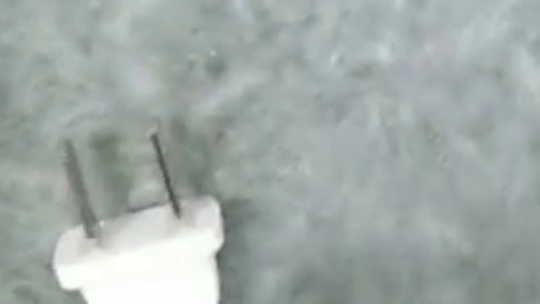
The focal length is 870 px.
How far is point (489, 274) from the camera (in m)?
0.148
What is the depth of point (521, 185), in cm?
14.3
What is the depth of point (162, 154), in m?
0.133
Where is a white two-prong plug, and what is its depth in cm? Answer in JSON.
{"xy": [143, 266], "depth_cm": 13.3}
